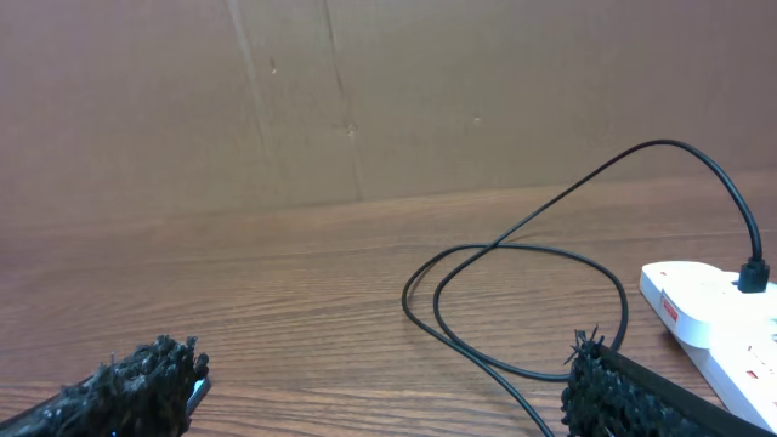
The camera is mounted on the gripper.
Prompt: How far should the hand move laterally to line up with the plug? Report lengths in meters. Answer in JSON. Use signs: + is right.
Response: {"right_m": 0.242}

Prompt: What is the depth gap between the gripper fingertips and the plug, along the approach direction only? Report lengths in meters. Answer in JSON.
Response: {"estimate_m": 0.148}

Prompt: Tell me the sideways offset of the white adapter relative to the end effector. Report lengths in meters. Answer in JSON. Positive means right.
Response: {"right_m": 0.217}

Prompt: How far past the fingertips, in the pointing direction, is the white adapter? Report lengths in meters. Answer in JSON.
Response: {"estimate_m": 0.133}

